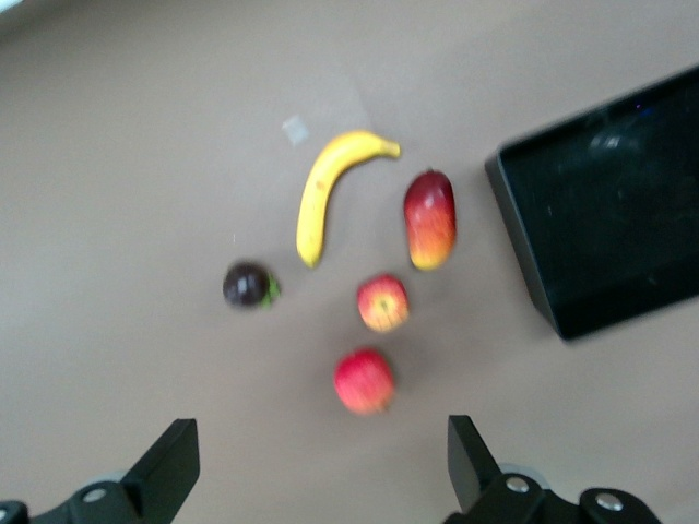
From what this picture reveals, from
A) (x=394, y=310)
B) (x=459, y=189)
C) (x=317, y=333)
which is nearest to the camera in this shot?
(x=394, y=310)

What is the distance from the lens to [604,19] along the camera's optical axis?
1.690ft

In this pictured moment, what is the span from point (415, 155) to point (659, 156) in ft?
1.025

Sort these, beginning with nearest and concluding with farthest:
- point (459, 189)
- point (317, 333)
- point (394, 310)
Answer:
point (394, 310)
point (459, 189)
point (317, 333)

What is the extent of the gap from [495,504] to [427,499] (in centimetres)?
61.4

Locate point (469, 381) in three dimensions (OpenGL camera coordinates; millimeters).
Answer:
(164, -162, -597)

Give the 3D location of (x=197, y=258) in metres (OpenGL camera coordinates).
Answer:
(-0.211, 0.012, -0.573)

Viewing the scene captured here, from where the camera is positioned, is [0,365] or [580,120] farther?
[0,365]

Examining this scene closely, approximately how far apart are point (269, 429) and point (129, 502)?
1.800ft

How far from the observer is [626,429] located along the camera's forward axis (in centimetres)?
60.6

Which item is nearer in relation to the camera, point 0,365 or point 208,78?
point 208,78

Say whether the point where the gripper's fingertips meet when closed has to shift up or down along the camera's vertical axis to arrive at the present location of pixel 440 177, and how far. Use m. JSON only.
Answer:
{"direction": "up", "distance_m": 0.170}

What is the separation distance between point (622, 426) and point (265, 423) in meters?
0.515

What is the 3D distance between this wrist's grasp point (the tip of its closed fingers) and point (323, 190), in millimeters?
385

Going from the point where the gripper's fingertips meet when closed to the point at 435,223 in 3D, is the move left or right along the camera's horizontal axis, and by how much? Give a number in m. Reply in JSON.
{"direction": "right", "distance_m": 0.109}

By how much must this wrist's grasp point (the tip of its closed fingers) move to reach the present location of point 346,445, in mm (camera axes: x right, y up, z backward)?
(1, -200, -453)

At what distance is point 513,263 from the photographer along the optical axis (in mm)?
567

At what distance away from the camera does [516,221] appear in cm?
49.1

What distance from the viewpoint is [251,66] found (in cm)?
53.0

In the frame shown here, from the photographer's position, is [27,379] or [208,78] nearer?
[208,78]

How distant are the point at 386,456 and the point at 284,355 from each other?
214 millimetres

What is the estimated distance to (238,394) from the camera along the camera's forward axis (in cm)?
60.7

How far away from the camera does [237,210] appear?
0.561m

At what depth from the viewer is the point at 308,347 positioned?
0.592 meters

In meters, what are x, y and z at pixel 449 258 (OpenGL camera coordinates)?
(0.129, 0.011, -0.568)

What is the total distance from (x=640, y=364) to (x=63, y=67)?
2.845 feet

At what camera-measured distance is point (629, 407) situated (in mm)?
600
